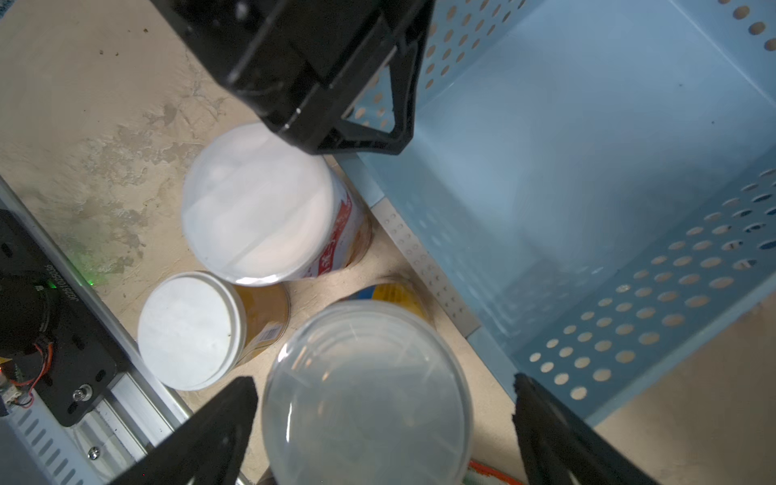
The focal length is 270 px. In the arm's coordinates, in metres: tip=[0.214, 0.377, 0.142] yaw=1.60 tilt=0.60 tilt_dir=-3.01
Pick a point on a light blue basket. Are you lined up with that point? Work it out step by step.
Light blue basket: at (580, 179)
Going straight down, the gripper lands at: (385, 396)
Gap right in the picture ≈ 0.148 m
Gap up in the picture ≈ 0.116 m
Picture right, in the arm's axes = (cos(yaw), sin(yaw)) = (cos(1.60), sin(1.60)) = (-0.029, 1.000)
Picture up, in the arm's axes = (-sin(yaw), cos(yaw)) = (-1.000, -0.029)
Move = gap right × picture right + gap up × picture up = 0.148 × (-0.029, 1.000) + 0.116 × (-1.000, -0.029) = (-0.120, 0.145) m
New position = tip + move = (0.214, 0.377) + (-0.120, 0.145) = (0.094, 0.522) m
Length of the move = √((-0.120)² + 0.145²) = 0.188 m
Lined up (within 0.02 m)? 0.188 ≥ 0.02, so no
